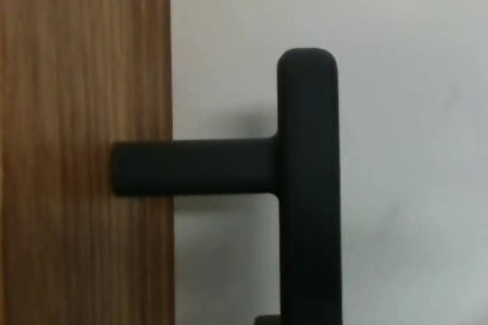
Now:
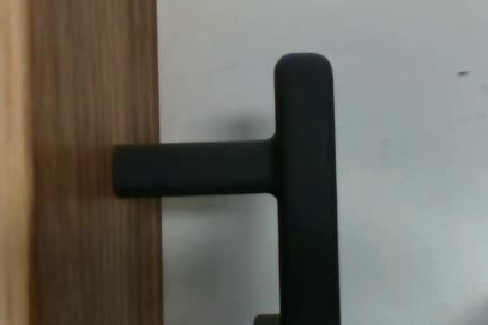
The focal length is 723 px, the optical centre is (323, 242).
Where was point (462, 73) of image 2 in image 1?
out of view
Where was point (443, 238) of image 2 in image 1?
out of view
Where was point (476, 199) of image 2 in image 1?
out of view
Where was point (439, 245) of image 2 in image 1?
out of view
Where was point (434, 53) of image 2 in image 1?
out of view
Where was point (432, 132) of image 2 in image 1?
out of view
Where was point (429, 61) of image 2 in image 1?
out of view
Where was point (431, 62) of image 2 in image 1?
out of view
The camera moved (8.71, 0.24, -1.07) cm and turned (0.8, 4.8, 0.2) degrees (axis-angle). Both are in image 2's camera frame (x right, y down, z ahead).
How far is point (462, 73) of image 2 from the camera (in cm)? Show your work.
Same point in image 1: out of view, so can't triangulate
Depth: about 24.0 cm
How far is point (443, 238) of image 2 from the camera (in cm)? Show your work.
Same point in image 1: out of view, so can't triangulate
Depth: about 23.6 cm
